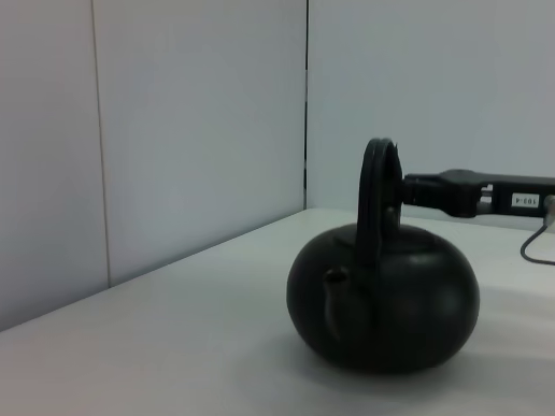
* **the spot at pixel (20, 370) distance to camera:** 47 cm.
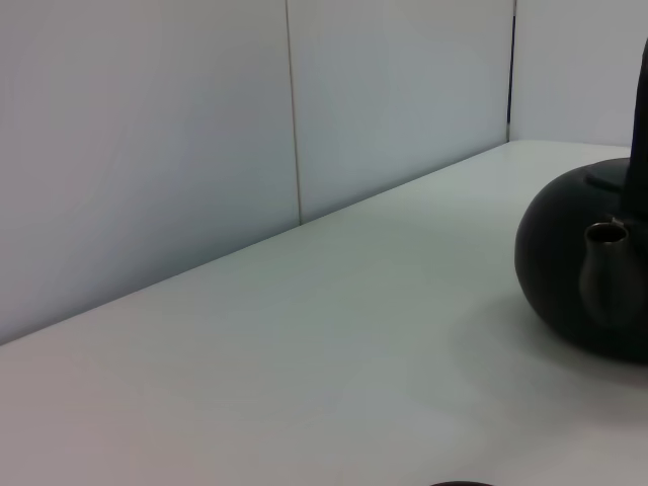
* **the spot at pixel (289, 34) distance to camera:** 52 cm.
